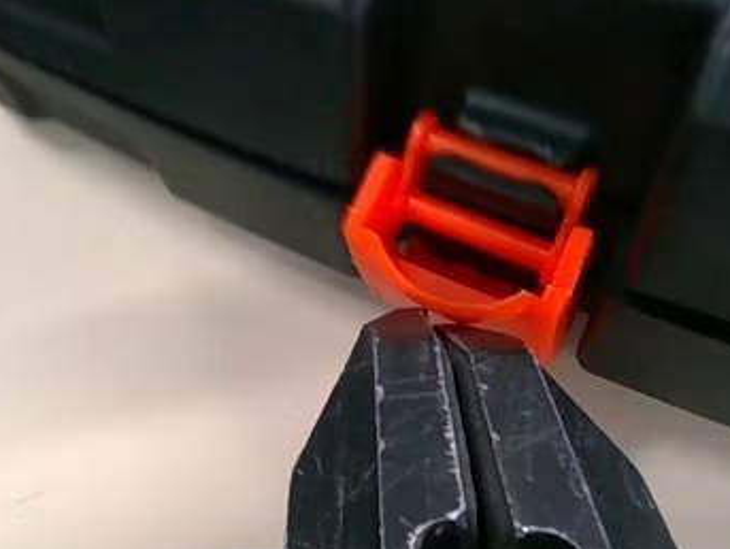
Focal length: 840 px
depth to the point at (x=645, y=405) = 12.3 cm
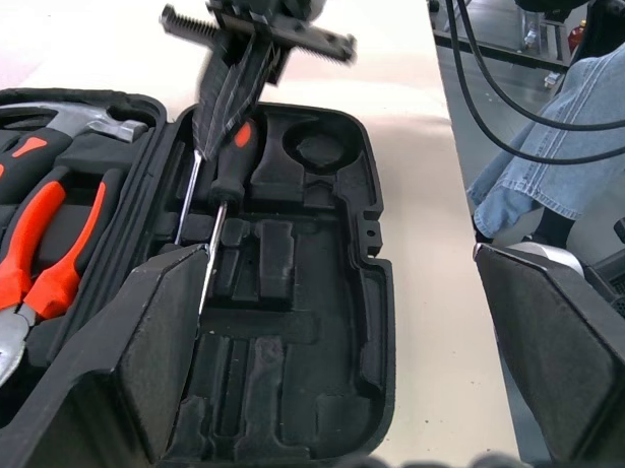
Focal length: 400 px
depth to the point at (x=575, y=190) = 86.2 cm
